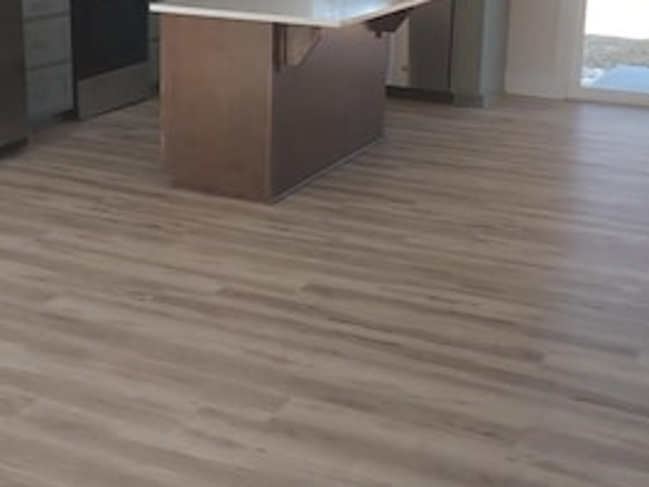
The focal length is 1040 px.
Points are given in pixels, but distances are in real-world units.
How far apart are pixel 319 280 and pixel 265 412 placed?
1.03m

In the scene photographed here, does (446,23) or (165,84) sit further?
(446,23)

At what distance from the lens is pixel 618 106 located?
23.3ft

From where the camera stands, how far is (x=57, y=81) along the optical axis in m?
5.95

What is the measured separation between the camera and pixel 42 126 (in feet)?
20.1

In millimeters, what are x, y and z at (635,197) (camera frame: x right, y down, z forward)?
(1511, -237, 5144)

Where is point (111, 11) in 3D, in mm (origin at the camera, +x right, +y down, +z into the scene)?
(-1326, -1446, 6285)

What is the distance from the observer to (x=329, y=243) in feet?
14.4

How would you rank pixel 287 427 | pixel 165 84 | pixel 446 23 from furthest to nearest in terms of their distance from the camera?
pixel 446 23
pixel 165 84
pixel 287 427

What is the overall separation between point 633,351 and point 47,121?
13.0 feet

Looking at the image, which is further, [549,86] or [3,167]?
[549,86]

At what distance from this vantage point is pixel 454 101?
7.03 meters

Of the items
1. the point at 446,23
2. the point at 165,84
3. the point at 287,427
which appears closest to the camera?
the point at 287,427

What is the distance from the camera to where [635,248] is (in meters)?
4.46

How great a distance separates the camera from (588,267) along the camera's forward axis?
166 inches

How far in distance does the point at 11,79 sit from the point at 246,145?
1431mm

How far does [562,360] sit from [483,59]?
3754 mm

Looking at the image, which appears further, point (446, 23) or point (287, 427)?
point (446, 23)

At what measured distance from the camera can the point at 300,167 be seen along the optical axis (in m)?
5.07

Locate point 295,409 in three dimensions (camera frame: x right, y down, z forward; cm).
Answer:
(-9, 48, 309)

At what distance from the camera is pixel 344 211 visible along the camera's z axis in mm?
4797

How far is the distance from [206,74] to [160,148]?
87 centimetres

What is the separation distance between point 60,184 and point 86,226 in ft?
2.12
